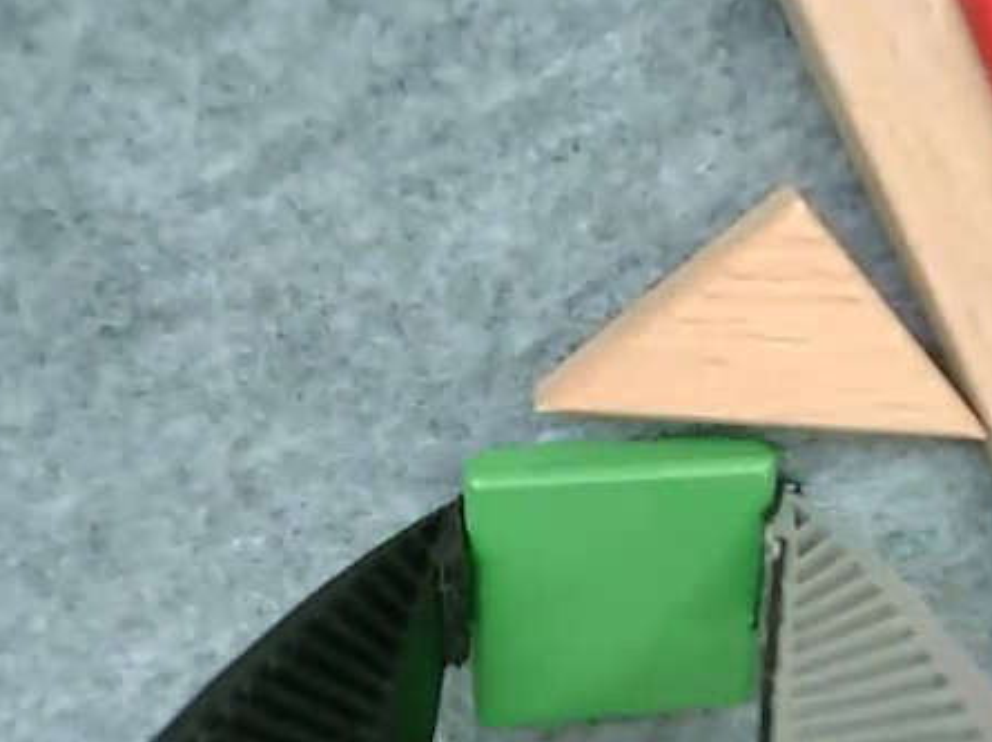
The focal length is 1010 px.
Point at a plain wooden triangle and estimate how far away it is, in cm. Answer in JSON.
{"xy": [761, 333], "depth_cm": 10.2}
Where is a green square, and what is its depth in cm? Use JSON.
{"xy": [618, 580], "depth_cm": 11.7}
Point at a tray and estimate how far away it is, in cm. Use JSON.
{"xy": [908, 143], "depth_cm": 9.4}
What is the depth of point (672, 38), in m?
0.099
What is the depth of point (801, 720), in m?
0.088
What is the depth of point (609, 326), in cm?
10.9
